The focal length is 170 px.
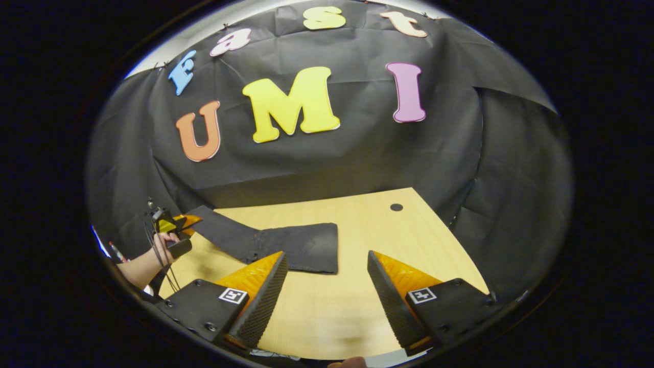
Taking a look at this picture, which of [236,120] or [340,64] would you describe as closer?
[340,64]

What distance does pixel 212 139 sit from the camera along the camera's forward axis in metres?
0.677

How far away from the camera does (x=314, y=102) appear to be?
1.978 feet

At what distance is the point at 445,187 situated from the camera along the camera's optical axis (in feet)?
2.341

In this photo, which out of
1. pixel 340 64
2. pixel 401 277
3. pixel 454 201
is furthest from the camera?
pixel 454 201

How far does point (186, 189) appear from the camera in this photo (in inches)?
31.36

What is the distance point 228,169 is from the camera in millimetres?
741

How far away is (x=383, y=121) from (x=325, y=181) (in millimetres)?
404

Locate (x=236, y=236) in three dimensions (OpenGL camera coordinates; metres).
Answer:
(-0.345, -0.209, -0.526)

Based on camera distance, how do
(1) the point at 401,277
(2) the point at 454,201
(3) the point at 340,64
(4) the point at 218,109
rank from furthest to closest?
1. (2) the point at 454,201
2. (4) the point at 218,109
3. (3) the point at 340,64
4. (1) the point at 401,277

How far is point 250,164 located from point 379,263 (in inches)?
30.13

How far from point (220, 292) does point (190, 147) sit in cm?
103.4

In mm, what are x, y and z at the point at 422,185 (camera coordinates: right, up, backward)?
(483, 13, -736)

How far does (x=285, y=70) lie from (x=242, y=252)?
2.822ft

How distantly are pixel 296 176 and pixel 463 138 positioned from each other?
0.864m

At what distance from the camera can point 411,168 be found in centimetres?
71.1

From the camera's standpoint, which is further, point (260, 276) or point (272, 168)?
point (272, 168)

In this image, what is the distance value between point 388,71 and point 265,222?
3.087ft

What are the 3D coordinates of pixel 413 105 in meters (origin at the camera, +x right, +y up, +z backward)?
(0.366, 0.404, -0.552)

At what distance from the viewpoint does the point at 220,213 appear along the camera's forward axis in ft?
2.716

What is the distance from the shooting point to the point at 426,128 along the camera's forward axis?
1.961ft

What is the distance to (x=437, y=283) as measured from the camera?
75 millimetres

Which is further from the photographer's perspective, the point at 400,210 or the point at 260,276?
the point at 400,210
